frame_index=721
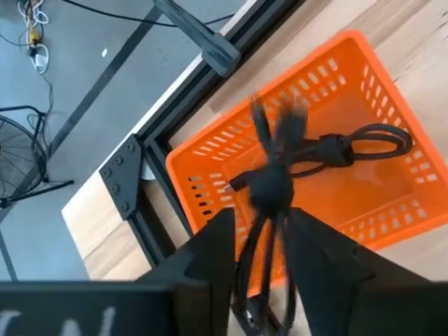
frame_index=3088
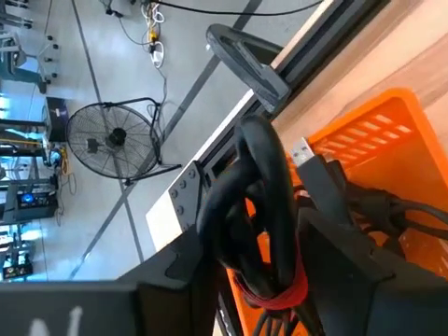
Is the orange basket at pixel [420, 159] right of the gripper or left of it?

Right

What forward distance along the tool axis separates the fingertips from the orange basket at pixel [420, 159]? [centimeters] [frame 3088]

6.7 centimetres

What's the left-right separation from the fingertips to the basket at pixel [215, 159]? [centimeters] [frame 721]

2.8 centimetres to the left

